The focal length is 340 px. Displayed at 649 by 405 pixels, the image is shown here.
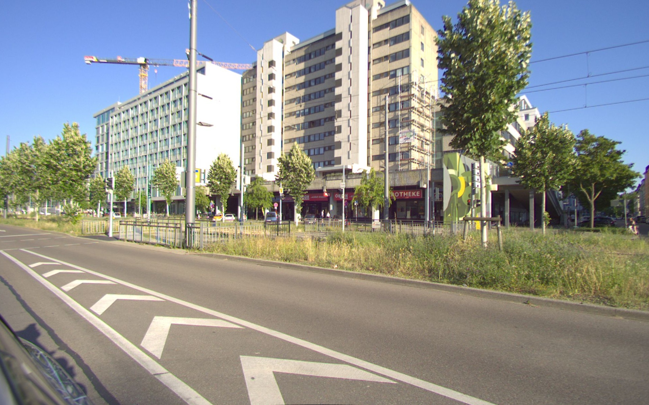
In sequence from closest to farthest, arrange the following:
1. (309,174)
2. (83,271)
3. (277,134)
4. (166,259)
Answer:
(83,271) → (166,259) → (309,174) → (277,134)

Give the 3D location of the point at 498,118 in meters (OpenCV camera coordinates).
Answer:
(3.77, -1.70, 7.10)

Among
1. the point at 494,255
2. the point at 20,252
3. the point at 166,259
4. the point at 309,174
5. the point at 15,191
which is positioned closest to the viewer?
the point at 494,255

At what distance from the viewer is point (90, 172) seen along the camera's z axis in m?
24.7

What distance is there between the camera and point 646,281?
557 cm

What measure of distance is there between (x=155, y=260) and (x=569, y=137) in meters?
19.0

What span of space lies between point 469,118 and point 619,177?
3557 centimetres

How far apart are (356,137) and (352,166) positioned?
645 cm

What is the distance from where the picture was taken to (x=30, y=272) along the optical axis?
8.07m

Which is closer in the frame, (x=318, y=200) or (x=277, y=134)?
(x=318, y=200)

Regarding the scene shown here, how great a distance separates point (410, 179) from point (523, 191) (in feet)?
43.6

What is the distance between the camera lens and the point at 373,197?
120 feet

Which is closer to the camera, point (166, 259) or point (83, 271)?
point (83, 271)

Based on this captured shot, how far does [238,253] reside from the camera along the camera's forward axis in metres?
10.3

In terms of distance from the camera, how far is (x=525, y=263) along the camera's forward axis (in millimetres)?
7072

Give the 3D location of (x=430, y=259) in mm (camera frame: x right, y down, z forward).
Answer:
(2603, 1324, 7929)

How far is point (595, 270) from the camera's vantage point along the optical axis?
221 inches

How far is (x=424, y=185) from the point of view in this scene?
39140mm

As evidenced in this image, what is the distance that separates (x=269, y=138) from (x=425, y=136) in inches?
1269

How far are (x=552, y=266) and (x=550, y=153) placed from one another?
11.7 m

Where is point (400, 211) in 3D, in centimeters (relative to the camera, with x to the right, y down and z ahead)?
(1188, 149, 4963)

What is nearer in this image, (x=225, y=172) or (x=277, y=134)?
(x=225, y=172)

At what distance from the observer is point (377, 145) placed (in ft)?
190
